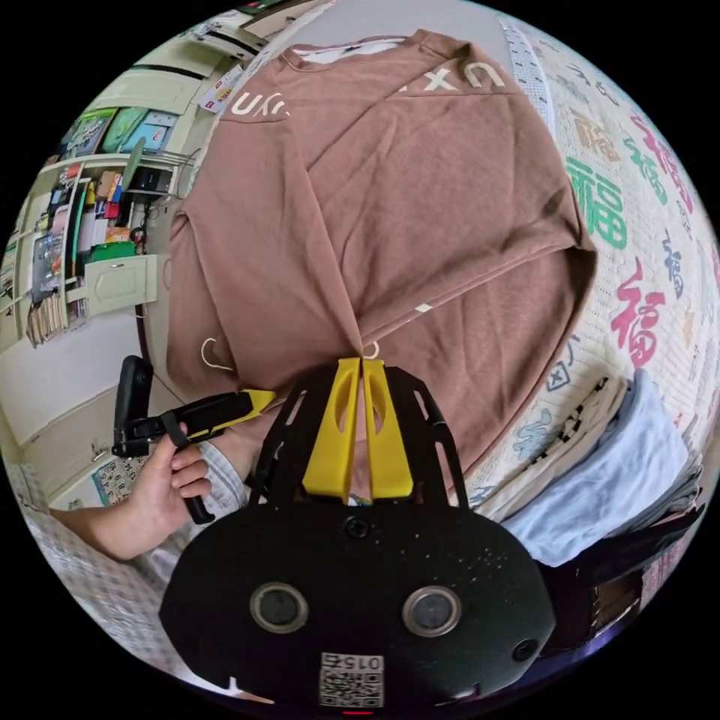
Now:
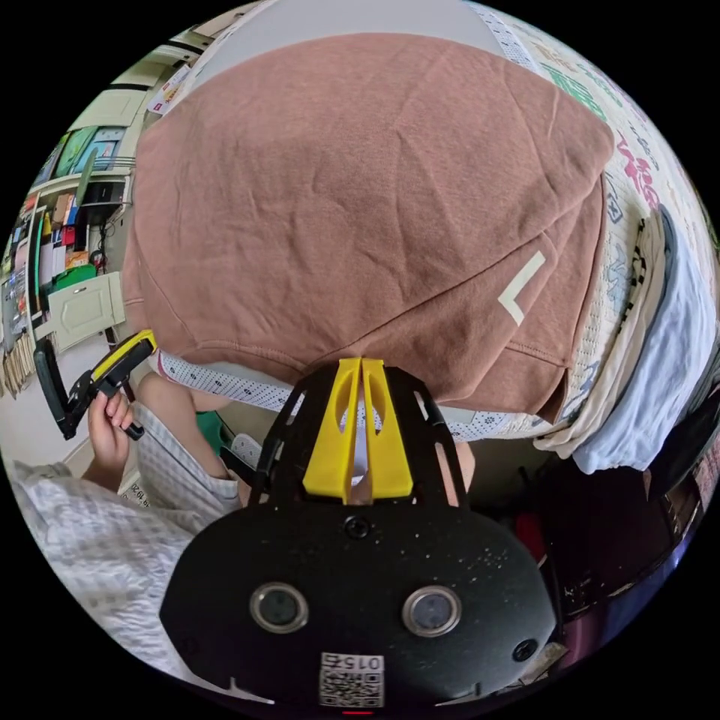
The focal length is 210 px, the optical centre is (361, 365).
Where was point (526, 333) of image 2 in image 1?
hidden
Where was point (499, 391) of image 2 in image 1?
hidden
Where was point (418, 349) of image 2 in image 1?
hidden
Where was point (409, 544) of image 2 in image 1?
on the gripper
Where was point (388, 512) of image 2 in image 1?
on the gripper
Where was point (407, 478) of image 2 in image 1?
on the gripper
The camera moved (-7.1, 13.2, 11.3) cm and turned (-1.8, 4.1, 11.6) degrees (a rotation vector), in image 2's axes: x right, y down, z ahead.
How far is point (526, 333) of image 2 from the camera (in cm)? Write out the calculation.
Match in image 1: hidden, so can't triangulate
Depth ~ 14.8 cm
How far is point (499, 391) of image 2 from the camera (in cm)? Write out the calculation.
Match in image 1: hidden, so can't triangulate
Depth ~ 17.3 cm
